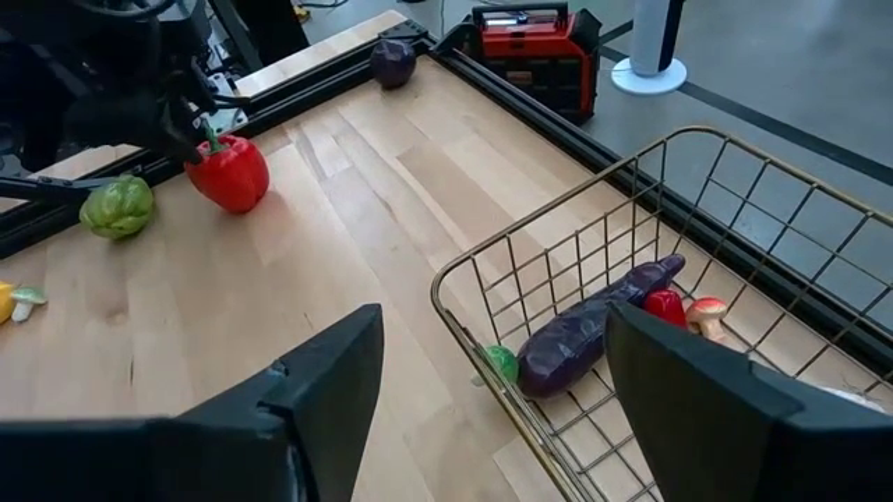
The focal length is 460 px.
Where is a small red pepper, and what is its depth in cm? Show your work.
Location: (230, 176)
Endpoints: (215, 202), (242, 138)
Apparent size = √((242 − 215)² + (202 − 138)²) = 69 px
Actual size ≈ 7.7 cm
Distance from the camera = focal length × actual size ÷ apparent size = 460 × 7.7 ÷ 69 = 51.3 cm
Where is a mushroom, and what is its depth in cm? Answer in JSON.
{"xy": [29, 297], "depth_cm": 48.6}
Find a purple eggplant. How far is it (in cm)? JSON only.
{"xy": [560, 353], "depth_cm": 31.1}
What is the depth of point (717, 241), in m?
0.372
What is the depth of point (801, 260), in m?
1.205
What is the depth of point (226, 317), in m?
0.439
